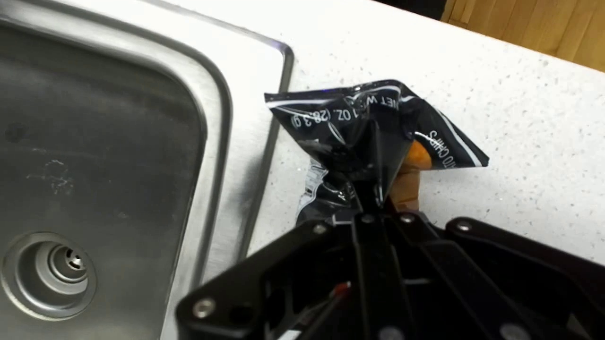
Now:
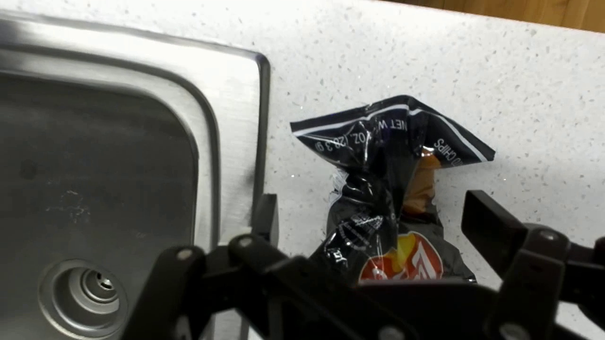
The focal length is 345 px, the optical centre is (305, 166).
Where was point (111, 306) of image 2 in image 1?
[76, 287]
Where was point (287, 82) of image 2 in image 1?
[308, 76]
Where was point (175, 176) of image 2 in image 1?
[169, 160]
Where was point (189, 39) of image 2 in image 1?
[217, 19]
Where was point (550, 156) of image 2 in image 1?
[546, 182]
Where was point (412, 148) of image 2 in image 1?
moved
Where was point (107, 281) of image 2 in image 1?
[76, 260]
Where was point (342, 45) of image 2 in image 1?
[366, 48]
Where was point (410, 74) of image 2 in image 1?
[427, 85]
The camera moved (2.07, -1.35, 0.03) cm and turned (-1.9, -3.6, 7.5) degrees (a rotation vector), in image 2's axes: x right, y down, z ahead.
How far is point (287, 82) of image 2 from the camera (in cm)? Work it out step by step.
Same point in image 1: (308, 76)
Lens distortion: small
Without the rotation = (308, 76) rotated by (1.9, 3.6, -7.5) degrees = (317, 63)
Shift in x = 317 - 287 = 30 px
Pixels from centre = 317 - 305 = 12 px
Depth = (focal length · move right - pixels from centre · move ahead) / shift = (345 · 2.07 - 12 · 0.03) / 30 = (714.15 - 0.36) / 30 = 713.79 / 30 = 23.8 cm
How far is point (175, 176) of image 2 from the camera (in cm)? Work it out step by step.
Same point in image 1: (169, 160)
Lens distortion: small
Without the rotation = (169, 160) rotated by (1.9, 3.6, -7.5) degrees = (193, 165)
Shift in x = 193 - 175 = 18 px
Pixels from centre = 193 - 305 = -112 px
Depth = (focal length · move right - pixels from centre · move ahead) / shift = (345 · 2.07 - (-112) · 0.03) / 18 = (714.15 - (-3.36)) / 18 = 717.51 / 18 = 39.9 cm
